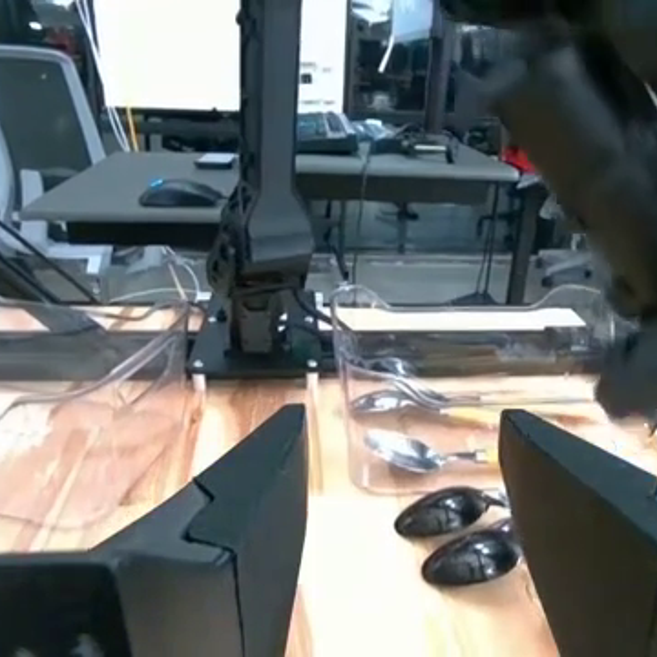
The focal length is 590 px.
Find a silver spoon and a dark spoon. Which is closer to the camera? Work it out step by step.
Silver spoon: pixel (395, 448), depth ≈ 45.2 cm
Dark spoon: pixel (480, 555), depth ≈ 35.9 cm
Compare the depths: 35.9 < 45.2
Answer: dark spoon
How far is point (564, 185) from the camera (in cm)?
25.5
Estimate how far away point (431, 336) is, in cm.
64.7
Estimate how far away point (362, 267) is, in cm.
341.3
